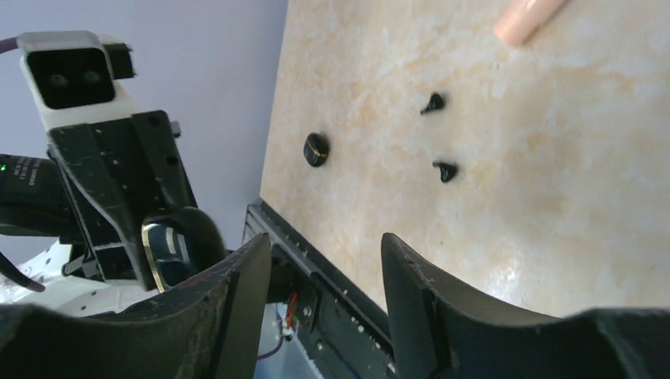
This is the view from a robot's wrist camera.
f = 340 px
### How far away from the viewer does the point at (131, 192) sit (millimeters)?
221

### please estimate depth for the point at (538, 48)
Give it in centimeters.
25.2

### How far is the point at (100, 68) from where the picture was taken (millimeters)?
221

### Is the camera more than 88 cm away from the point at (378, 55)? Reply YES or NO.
NO

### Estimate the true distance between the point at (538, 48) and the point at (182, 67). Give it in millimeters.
656

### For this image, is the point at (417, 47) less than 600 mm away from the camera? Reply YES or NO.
YES

